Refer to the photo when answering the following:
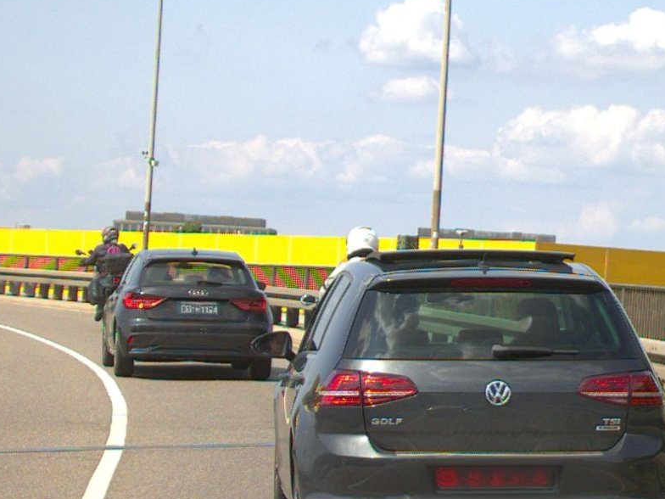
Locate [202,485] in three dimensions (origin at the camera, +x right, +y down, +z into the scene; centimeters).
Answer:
(-81, 145, 1800)

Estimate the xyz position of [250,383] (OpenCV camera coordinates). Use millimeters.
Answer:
(-842, 1373, 30053)

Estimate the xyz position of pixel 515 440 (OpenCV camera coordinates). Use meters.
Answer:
(0.76, 0.79, 12.00)

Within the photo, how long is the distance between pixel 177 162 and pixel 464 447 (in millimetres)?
59499

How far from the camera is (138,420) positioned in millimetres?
23902

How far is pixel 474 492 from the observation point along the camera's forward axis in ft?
38.3

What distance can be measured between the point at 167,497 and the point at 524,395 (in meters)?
5.68

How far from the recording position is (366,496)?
1217 cm

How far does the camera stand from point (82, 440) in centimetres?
2183

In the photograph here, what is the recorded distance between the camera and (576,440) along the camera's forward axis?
473 inches

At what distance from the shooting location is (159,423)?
23855 mm

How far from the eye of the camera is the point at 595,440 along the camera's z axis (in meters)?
12.1

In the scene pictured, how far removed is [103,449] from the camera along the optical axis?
2094cm

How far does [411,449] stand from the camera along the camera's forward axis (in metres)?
12.0
